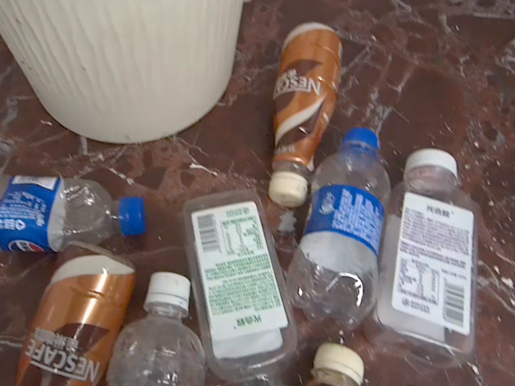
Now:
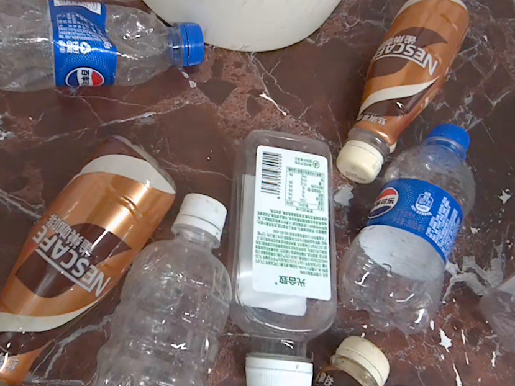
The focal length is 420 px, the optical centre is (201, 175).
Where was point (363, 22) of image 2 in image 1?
[261, 70]
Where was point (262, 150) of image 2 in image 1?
[196, 216]
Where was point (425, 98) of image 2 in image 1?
[323, 115]
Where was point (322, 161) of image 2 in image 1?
[250, 205]
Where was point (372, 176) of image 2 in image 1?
[301, 197]
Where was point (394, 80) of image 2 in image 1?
[291, 111]
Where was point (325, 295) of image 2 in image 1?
[284, 321]
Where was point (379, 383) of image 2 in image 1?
[358, 380]
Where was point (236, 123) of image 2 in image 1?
[176, 198]
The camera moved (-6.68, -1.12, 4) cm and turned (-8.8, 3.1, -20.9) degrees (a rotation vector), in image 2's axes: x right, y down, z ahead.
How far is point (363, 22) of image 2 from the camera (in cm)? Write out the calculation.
In image 1: (261, 70)
Lens distortion: small, but non-square pixels can throw off triangulation
Depth: about 40.6 cm
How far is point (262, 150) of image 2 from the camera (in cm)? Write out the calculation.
In image 1: (196, 216)
Lens distortion: small
Without the rotation = (196, 216) rotated by (8.8, -3.1, 20.9) degrees = (171, 144)
Shift in x = 171 - 262 = -91 px
Pixels from centre = 171 - 201 = -30 px
Depth = (focal length * move right - pixels from centre * move ahead) / shift = (420 * (-6.68) - (-30) * 4) / (-91) = (-2805.6 - (-120)) / (-91) = -2685.6 / (-91) = 29.5 cm
